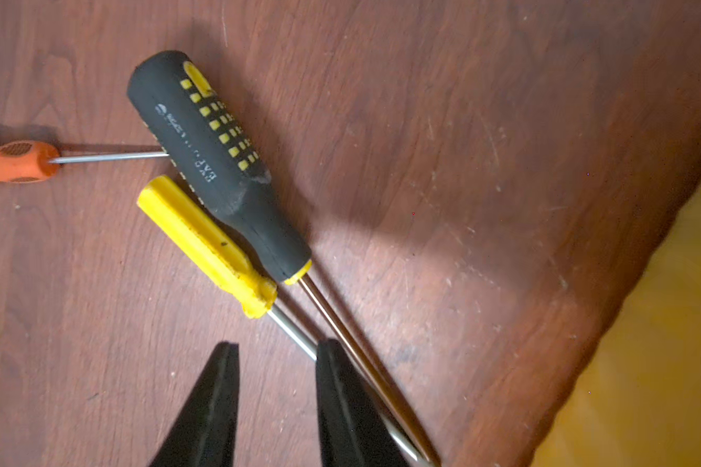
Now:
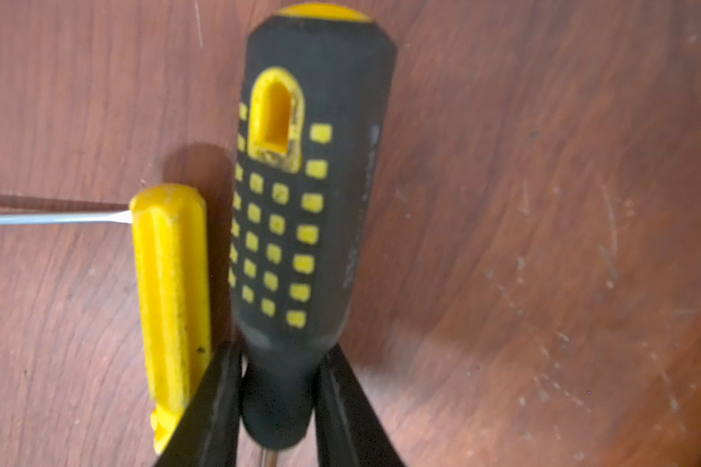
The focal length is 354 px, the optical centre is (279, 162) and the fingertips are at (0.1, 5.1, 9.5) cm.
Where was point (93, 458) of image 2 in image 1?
[159, 327]
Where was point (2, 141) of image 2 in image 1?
[116, 110]
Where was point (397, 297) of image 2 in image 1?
[353, 203]
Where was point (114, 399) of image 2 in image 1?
[173, 282]
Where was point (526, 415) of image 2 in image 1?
[453, 293]
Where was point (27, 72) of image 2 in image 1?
[131, 68]
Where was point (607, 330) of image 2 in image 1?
[502, 224]
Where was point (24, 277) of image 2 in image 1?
[123, 196]
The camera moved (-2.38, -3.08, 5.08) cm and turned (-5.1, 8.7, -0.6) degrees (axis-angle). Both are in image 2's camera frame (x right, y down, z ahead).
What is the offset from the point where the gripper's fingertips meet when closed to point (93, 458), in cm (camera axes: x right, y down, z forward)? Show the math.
Same point in image 1: (159, 327)
Lens distortion: small
With the camera's turn undone = (159, 327) rotated by (5.1, -8.7, 0.6) degrees = (100, 298)
Parallax in y = 298 − 458 = -160 px
Pixels from centre = 298 − 162 = 136 px
Depth = (focal length × move down − pixels from centre × move ahead) ÷ parallax = (354 × (-3.08) − 136 × 5.08) ÷ (-160) = (-1090.32 − 690.88) ÷ (-160) = -1781.2 ÷ (-160) = 11.1 cm
Right of the camera ≈ -5.8 cm
Down from the camera ≈ 8.7 cm
Offset = (right, down, depth) − fingertips = (-5.8, 8.7, 11.1) − (0.1, 5.1, 9.5) = (-5.9, 3.6, 1.6) cm
If I closed now, would that point be between the fingertips? no
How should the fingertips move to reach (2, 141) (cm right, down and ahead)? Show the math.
Same point in image 1: (116, 110)
Lens distortion: small
With the camera's turn undone = (116, 110) rotated by (5.1, -8.7, 0.6) degrees = (42, 69)
Parallax in y = 69 − 141 = -72 px
Pixels from centre = 69 − 162 = -93 px
Depth = (focal length × move down − pixels from centre × move ahead) ÷ parallax = (354 × (-3.08) − (-93) × 5.08) ÷ (-72) = (-1090.32 − (-472.44)) ÷ (-72) = -617.88 ÷ (-72) = 8.6 cm
Right of the camera = (x − centre x) × depth ÷ focal length = (2 − 279) × 8.6 ÷ 354 = -6.7 cm
Down from the camera = (y − centre y) × depth ÷ focal length = (141 − 162) × 8.6 ÷ 354 = -0.5 cm
Offset = (right, down, depth) − fingertips = (-6.7, -0.5, 8.6) − (0.1, 5.1, 9.5) = (-6.8, -5.6, -0.9) cm
If I closed now, would that point be between the fingertips? no
